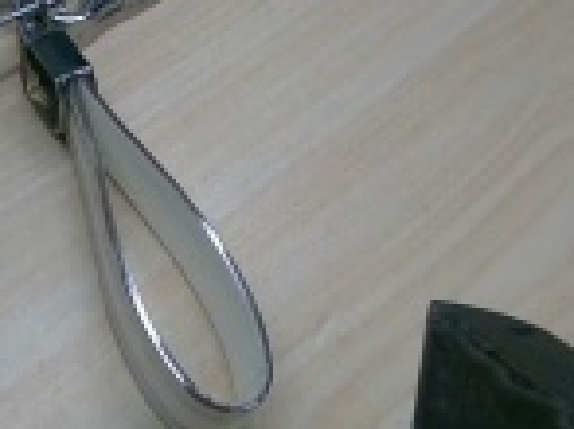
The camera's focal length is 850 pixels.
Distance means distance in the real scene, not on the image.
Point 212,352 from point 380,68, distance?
~8.8 centimeters
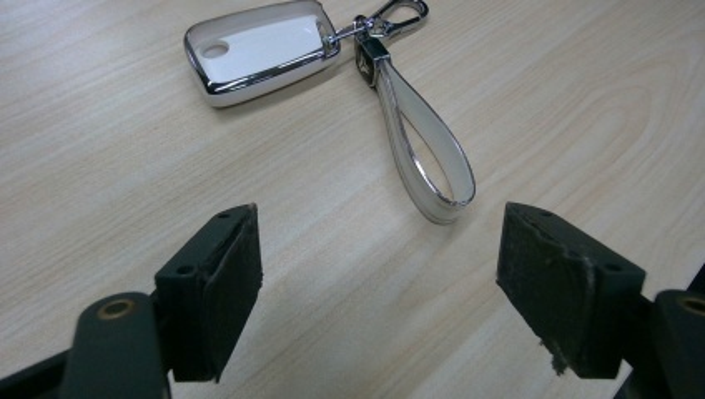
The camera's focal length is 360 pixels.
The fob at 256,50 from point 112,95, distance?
~6.6 centimeters
